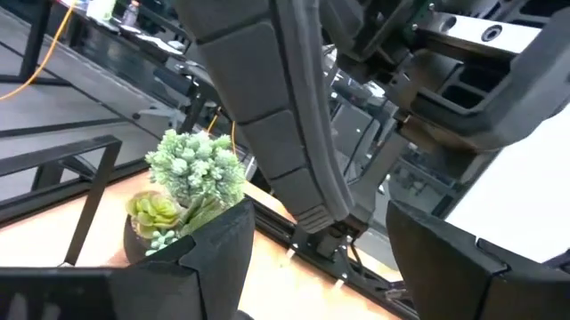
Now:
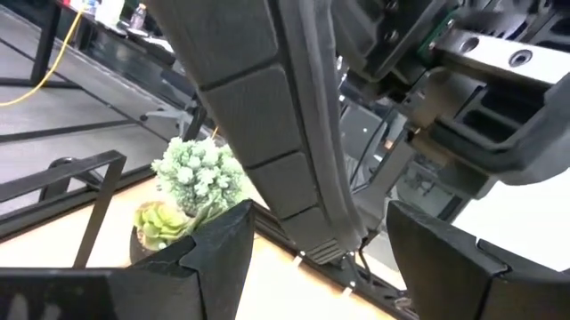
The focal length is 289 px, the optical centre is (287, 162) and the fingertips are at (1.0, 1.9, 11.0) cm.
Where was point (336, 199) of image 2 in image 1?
[322, 163]
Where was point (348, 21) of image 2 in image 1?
[338, 4]
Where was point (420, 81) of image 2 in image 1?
[405, 61]
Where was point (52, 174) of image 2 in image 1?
[47, 154]
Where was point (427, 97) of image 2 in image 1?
[412, 79]
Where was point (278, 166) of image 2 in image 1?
[268, 123]
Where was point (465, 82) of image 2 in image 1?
[445, 62]
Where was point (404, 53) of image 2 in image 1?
[389, 34]
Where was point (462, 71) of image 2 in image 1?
[443, 52]
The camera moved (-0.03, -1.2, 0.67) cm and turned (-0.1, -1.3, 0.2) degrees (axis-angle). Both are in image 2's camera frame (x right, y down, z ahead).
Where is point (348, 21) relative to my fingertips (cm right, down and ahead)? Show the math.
Same point in image 1: (338, 4)
Lens distortion: small
With the camera's turn undone = (338, 4) rotated by (0.1, 1.3, -0.2) degrees = (344, 2)
Disparity in y = 2 - 21 = -19 px
Pixels from centre = 2 - 162 = -160 px
Depth = (focal length * move down - pixels from centre * move ahead) / disparity = (289 * (-1.2) - (-160) * 0.67) / (-19) = (-346.8 - (-107.2)) / (-19) = -239.6 / (-19) = 12.6 cm
Right of the camera = (x - centre x) * depth / focal length = (348 - 287) * 12.6 / 289 = 2.7 cm
Down from the camera = (y - centre y) * depth / focal length = (21 - 162) * 12.6 / 289 = -6.1 cm
From the fingertips = (right, down, depth) - fingertips = (2.7, -6.1, 12.6) - (1.0, 1.9, 11.0) = (1.7, -8.0, 1.6) cm
Would the fingertips close on that exact spot? no
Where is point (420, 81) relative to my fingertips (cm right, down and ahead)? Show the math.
Same point in image 1: (405, 61)
Lens distortion: small
With the camera's turn undone = (405, 61) rotated by (0.1, 1.3, -0.2) degrees = (412, 59)
Disparity in y = 59 - 81 = -22 px
Pixels from centre = 59 - 162 = -103 px
Depth = (focal length * move down - pixels from centre * move ahead) / disparity = (289 * (-1.2) - (-103) * 0.67) / (-22) = (-346.8 - (-69.01)) / (-22) = -277.79 / (-22) = 12.6 cm
Right of the camera = (x - centre x) * depth / focal length = (420 - 287) * 12.6 / 289 = 5.8 cm
Down from the camera = (y - centre y) * depth / focal length = (81 - 162) * 12.6 / 289 = -3.5 cm
From the fingertips = (right, down, depth) - fingertips = (5.8, -3.5, 12.6) - (1.0, 1.9, 11.0) = (4.8, -5.4, 1.6) cm
Would the fingertips close on that exact spot? no
